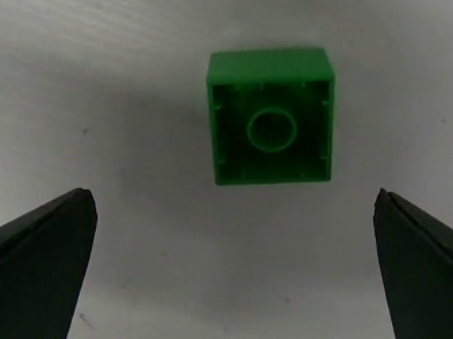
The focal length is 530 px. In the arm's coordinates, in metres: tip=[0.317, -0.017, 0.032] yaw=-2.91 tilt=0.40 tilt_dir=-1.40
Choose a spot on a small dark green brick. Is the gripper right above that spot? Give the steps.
Small dark green brick: at (271, 116)
Going straight down, the gripper lands at: (234, 162)
Gap right in the picture ~ 0.011 m
Gap up in the picture ~ 0.025 m
Picture right, in the arm's axes = (cos(yaw), sin(yaw)) = (cos(-2.91), sin(-2.91)) = (-0.973, -0.230)
Picture up, in the arm's axes = (-sin(yaw), cos(yaw)) = (0.230, -0.973)
Move = gap right * picture right + gap up * picture up = 0.011 * (-0.973, -0.230) + 0.025 * (0.230, -0.973) = (-0.005, -0.027) m
Goal = tip + move = (0.317, -0.017) + (-0.005, -0.027) = (0.312, -0.044) m
Length of the move = sqrt((-0.005)**2 + (-0.027)**2) = 0.027 m
Lined up (within 0.02 m)? 0.027 >= 0.02, so no
